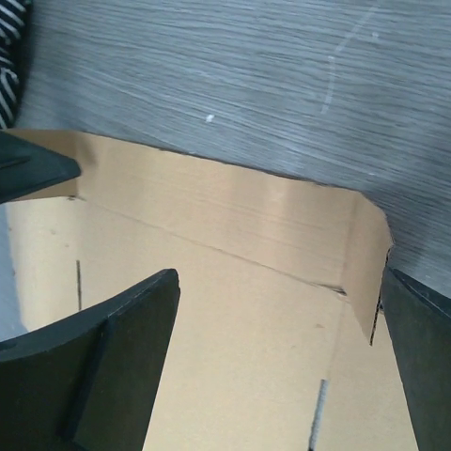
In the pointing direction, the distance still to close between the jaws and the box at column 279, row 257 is 0.05 meters.
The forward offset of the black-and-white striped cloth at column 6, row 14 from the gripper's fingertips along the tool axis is 0.24 meters.
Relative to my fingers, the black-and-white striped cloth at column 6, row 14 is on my left.
